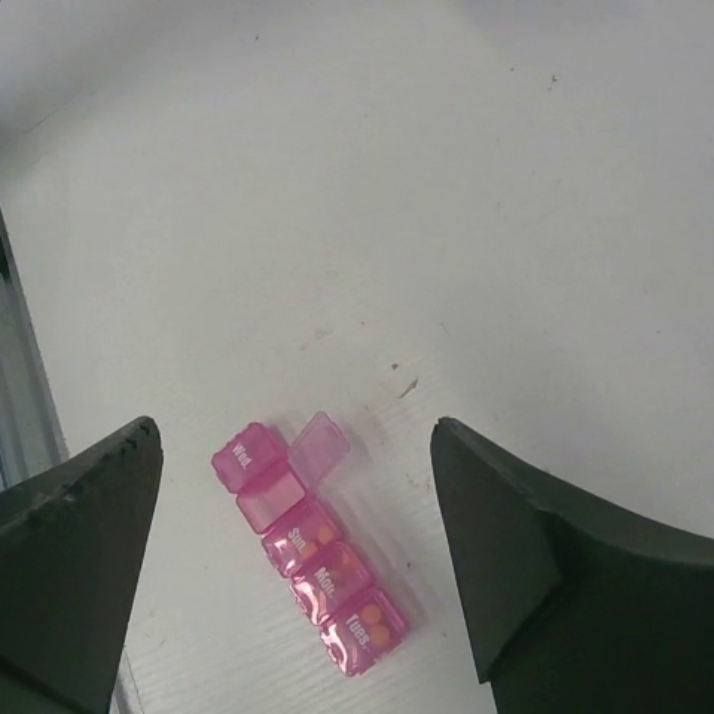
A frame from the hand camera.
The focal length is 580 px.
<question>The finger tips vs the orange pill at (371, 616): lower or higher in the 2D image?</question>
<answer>higher</answer>
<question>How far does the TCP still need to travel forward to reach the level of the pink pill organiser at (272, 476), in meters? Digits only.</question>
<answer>0.079</answer>
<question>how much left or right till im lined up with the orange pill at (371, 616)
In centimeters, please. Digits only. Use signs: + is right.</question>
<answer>3.6</answer>
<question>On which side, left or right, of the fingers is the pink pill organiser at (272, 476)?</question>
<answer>left</answer>
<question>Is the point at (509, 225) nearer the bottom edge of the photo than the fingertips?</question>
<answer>no</answer>
